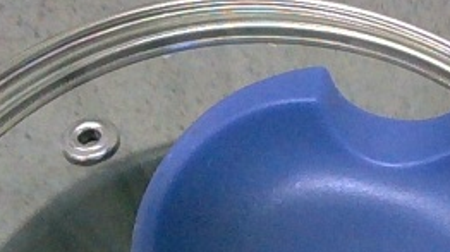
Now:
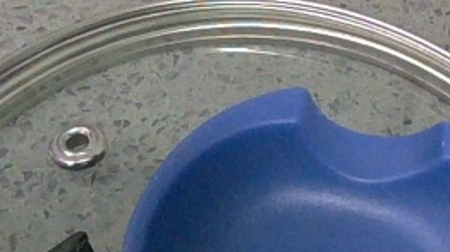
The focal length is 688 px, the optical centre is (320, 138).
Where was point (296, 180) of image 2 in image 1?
moved
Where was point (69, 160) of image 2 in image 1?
moved
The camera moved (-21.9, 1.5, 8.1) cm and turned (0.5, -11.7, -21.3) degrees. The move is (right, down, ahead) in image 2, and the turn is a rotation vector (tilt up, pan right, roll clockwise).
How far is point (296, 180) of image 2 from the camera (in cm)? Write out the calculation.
Match in image 1: it moved, so can't triangulate
Estimated depth ≈ 9.4 cm
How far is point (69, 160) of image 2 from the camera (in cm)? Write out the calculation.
Match in image 1: it moved, so can't triangulate
Estimated depth ≈ 14.1 cm
